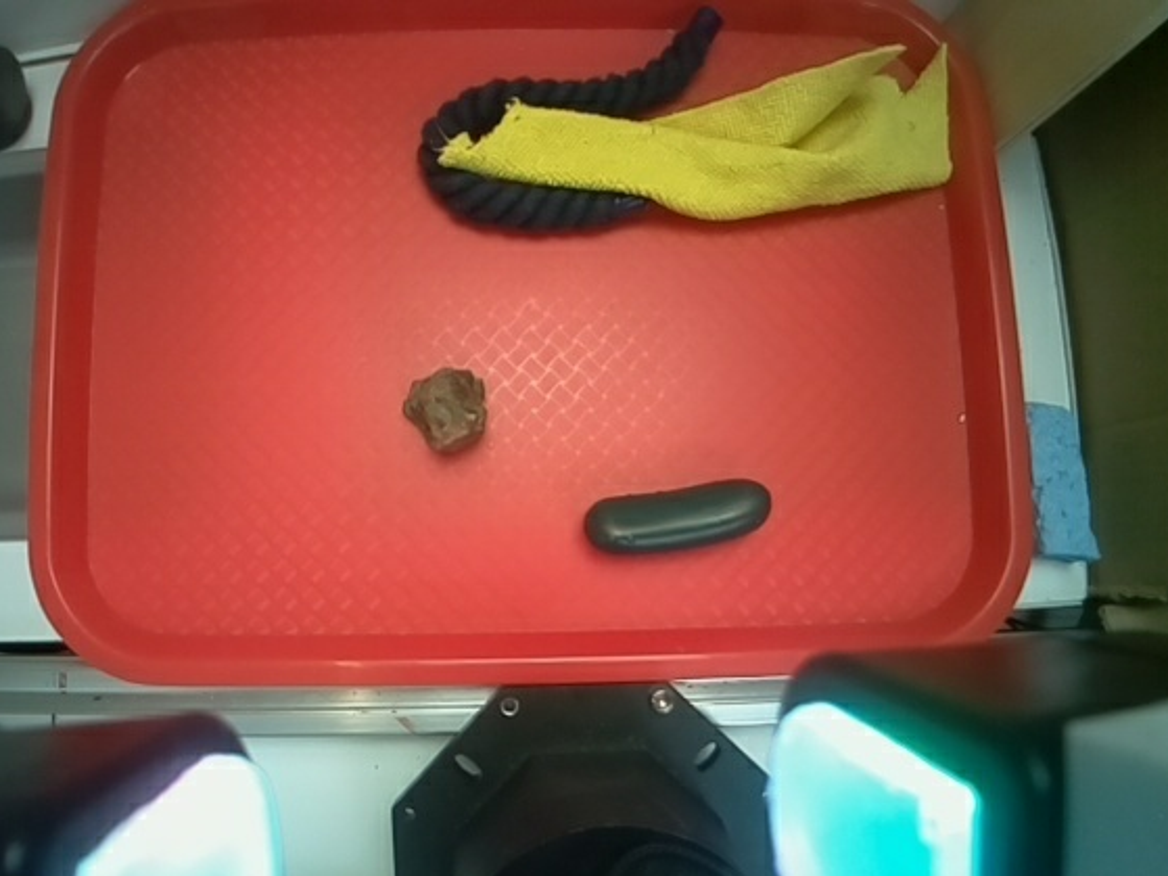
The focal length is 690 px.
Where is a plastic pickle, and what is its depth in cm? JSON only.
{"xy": [680, 517], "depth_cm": 27.1}
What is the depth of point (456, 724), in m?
0.283
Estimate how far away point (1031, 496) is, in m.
0.283
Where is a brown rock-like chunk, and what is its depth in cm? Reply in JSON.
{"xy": [448, 410], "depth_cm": 26.5}
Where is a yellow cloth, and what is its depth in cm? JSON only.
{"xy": [734, 149], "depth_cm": 27.8}
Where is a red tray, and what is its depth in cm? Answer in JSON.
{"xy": [228, 316], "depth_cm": 29.0}
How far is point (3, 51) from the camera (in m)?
0.278
